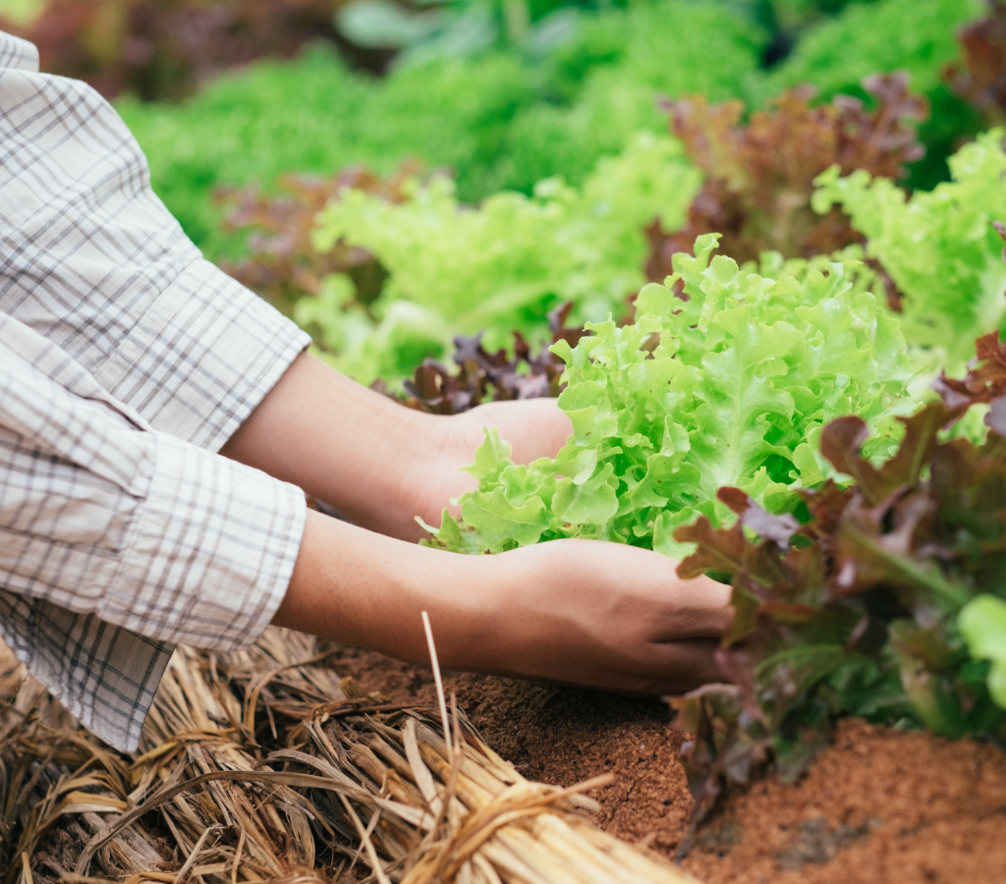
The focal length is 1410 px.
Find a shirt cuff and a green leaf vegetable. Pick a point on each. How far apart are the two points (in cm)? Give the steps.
Shirt cuff: pixel (205, 551), depth ≈ 63.3 cm
Green leaf vegetable: pixel (696, 408), depth ≈ 69.1 cm
Difference across the image ≈ 23.7 cm
Depth difference = 69.1 - 63.3 = 5.8 cm
Total distance = sqrt(difference across the image^2 + depth difference^2) = sqrt(23.7^2 + 5.8^2) = 24.4 cm
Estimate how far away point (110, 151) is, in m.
0.816
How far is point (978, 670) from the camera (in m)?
0.550
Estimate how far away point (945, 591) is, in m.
0.544
